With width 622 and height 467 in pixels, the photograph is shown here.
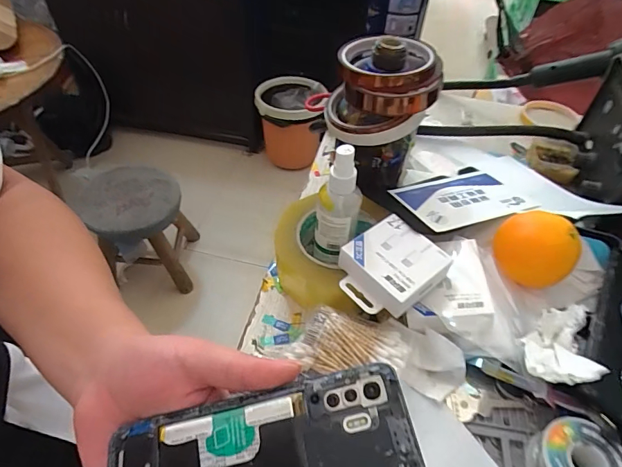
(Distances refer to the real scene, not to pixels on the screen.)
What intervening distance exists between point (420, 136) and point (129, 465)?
472mm

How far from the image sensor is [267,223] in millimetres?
1433

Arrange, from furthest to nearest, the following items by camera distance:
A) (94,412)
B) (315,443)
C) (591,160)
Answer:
(591,160), (94,412), (315,443)

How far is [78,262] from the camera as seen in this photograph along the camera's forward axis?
0.307m

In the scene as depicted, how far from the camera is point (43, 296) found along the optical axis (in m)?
0.280

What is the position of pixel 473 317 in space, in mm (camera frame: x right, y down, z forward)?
(131, 68, 322)

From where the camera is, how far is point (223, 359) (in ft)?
0.726

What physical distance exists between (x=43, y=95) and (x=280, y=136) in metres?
0.872

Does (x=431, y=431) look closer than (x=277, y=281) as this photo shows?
Yes

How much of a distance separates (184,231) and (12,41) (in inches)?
26.91

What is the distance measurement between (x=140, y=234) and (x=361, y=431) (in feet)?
3.219

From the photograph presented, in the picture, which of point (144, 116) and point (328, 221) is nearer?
point (328, 221)

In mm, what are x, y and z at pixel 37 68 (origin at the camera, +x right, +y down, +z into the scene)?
(-724, -435, 1053)

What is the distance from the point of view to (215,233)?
1.477 meters

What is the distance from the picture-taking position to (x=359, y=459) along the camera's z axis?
7.73 inches

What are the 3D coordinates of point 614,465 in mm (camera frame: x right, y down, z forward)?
(195, 149, 256)

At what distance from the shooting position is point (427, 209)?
394 mm

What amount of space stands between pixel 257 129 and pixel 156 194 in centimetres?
64.8

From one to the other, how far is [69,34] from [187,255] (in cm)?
93.7

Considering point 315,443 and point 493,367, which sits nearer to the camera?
point 315,443

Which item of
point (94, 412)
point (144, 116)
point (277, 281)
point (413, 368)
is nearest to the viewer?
point (94, 412)

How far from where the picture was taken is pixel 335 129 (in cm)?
37.2

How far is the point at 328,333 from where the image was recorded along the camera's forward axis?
1.093ft
